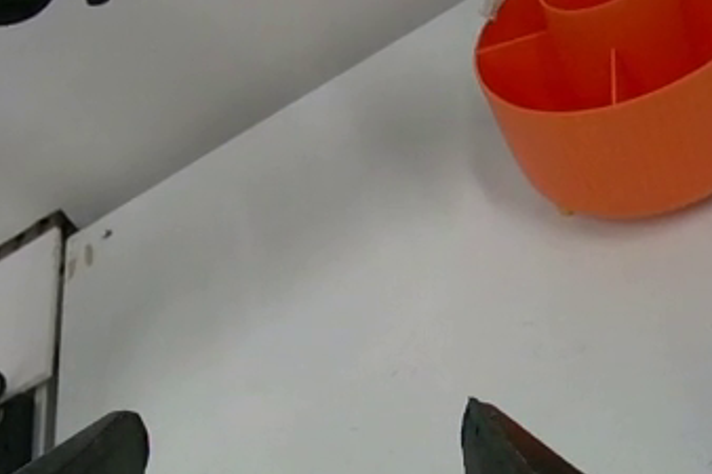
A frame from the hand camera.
**Question:** How far forward along the tool axis does the orange tub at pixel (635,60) sit relative to the gripper's fingertips? Tell me briefly.
**Answer:** About 263 millimeters.

**Question:** In image terms, is the orange tub left of the end effector?
**Answer:** No.

